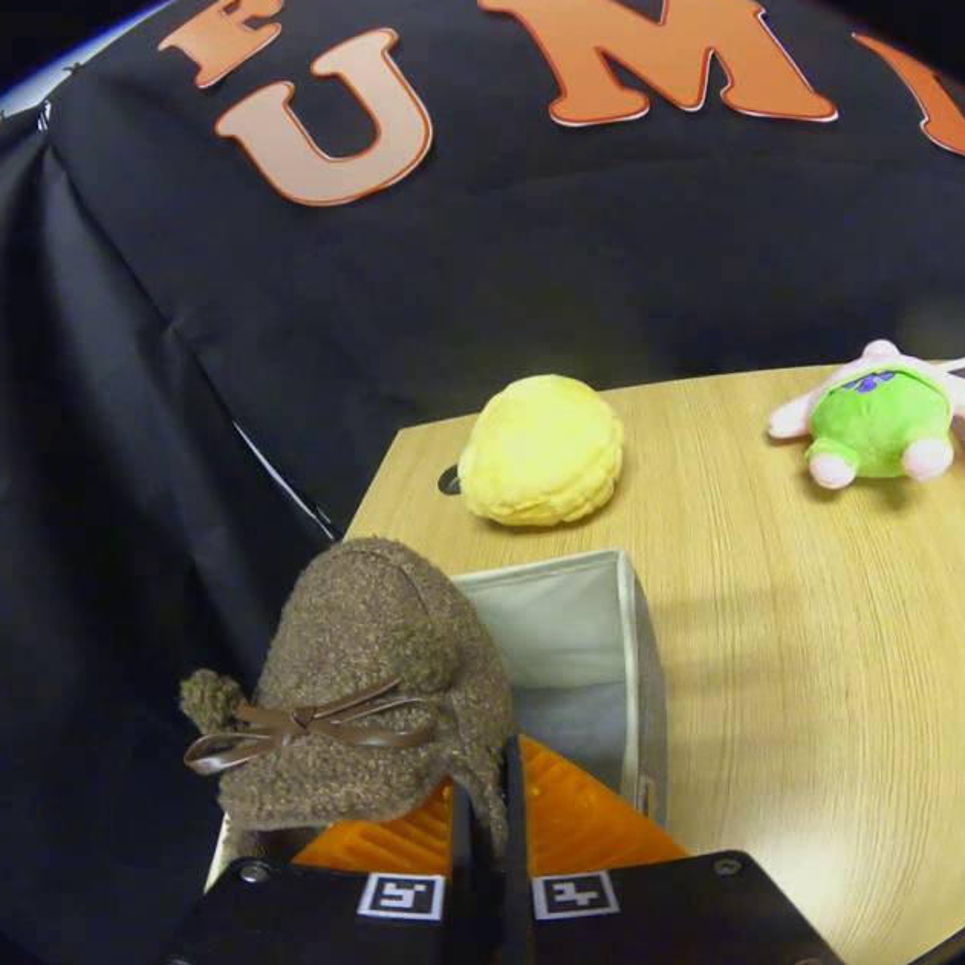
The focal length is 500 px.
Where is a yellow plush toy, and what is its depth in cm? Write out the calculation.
Position in the image: (542, 454)
Endpoints: (464, 450), (621, 450)
Apparent size = 621 - 464 = 157 px
Physical size ≈ 13.8 cm
Distance = focal length · physical size / apparent size = 500 · 13.8 / 157 = 43.9 cm
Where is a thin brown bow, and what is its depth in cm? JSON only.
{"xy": [331, 718], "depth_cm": 12.1}
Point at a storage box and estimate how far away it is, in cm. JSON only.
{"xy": [562, 607], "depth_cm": 24.5}
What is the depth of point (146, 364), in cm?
61.5
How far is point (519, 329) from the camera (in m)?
0.616
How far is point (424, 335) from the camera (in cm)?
65.5
